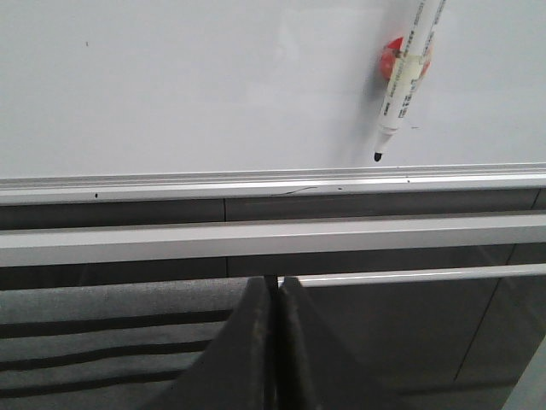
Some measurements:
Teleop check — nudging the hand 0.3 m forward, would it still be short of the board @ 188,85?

no

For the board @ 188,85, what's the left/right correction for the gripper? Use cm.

Seen from the wrist camera, the board @ 188,85 is offset from the fingertips by 4.8 cm to the left.

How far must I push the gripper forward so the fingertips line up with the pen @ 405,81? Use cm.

Counting only the direction the gripper points, the pen @ 405,81 is ahead of the jaw tips by 14.1 cm.

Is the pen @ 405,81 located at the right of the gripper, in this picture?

yes

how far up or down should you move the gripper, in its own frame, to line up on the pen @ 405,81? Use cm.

The TCP, moving up or down in the tool frame to center on the pen @ 405,81, needs to go 4.5 cm up.

